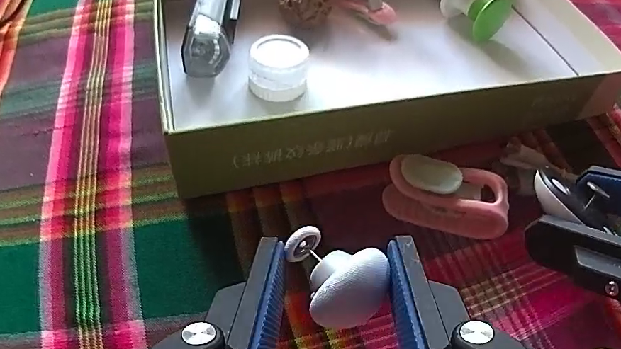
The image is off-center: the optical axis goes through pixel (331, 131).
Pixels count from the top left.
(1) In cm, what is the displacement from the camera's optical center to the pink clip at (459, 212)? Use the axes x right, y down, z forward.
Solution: (4.4, 2.6, 14.9)
